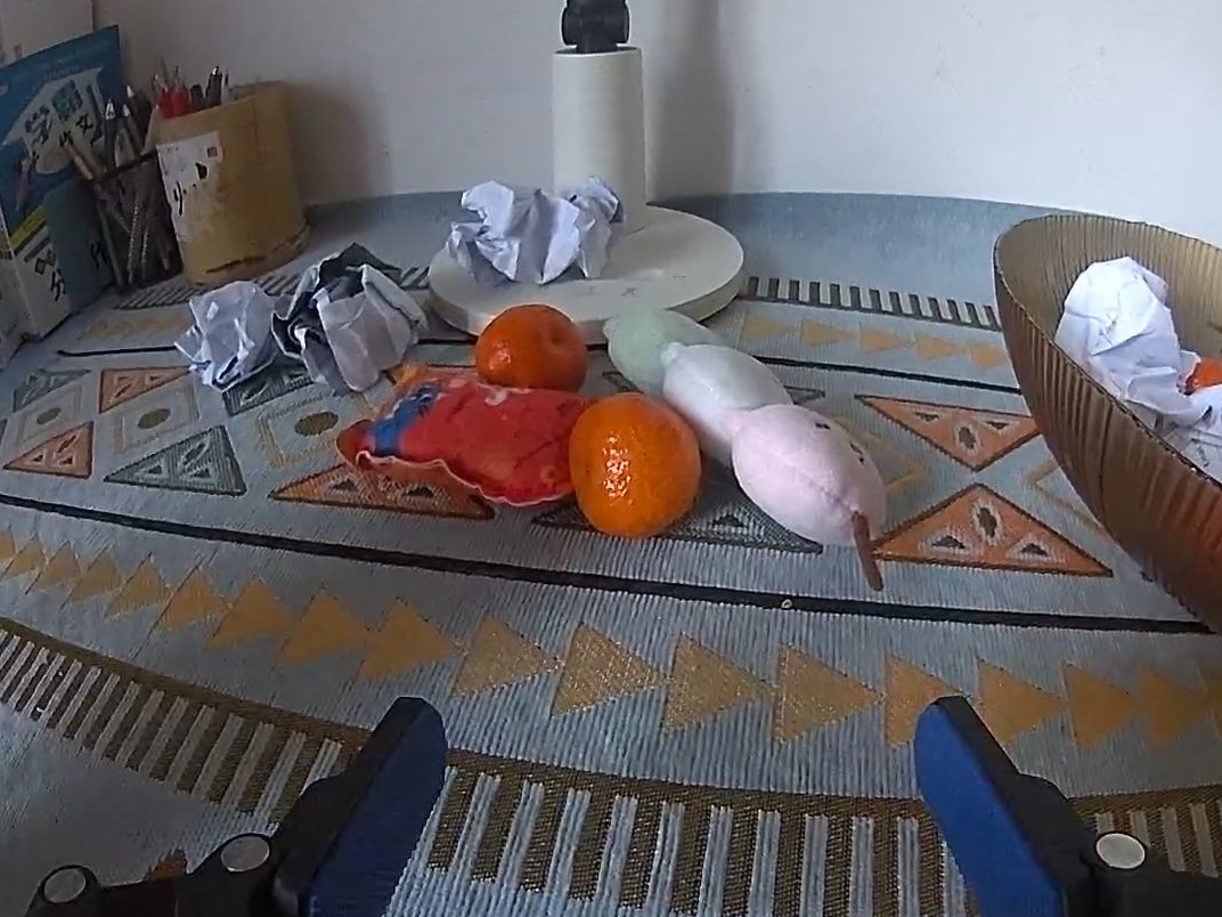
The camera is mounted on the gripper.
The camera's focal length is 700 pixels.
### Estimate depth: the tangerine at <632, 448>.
around 18.1 cm

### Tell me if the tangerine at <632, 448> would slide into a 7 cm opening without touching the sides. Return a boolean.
true

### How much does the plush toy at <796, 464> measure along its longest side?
around 4.7 cm

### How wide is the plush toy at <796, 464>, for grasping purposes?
around 2.8 cm

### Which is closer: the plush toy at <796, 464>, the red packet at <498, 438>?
the plush toy

